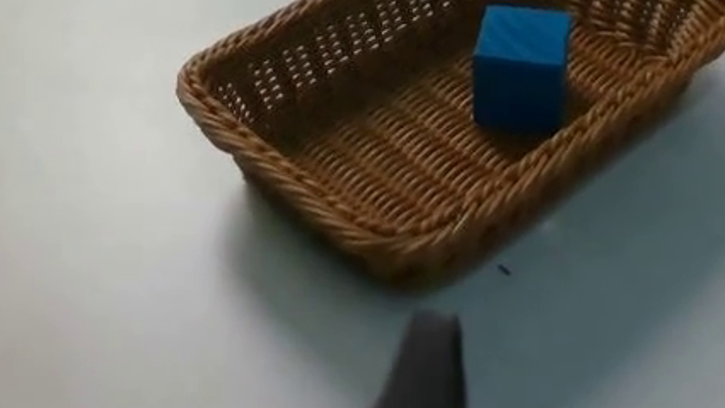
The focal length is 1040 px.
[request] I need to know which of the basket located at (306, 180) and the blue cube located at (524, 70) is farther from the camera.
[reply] Probably the blue cube.
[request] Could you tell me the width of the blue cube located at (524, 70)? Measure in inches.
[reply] Just about 2.0 inches.
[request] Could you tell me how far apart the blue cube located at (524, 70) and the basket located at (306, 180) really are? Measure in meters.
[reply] Close to 0.149 meters.
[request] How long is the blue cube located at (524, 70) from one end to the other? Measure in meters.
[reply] Around 0.073 meters long.
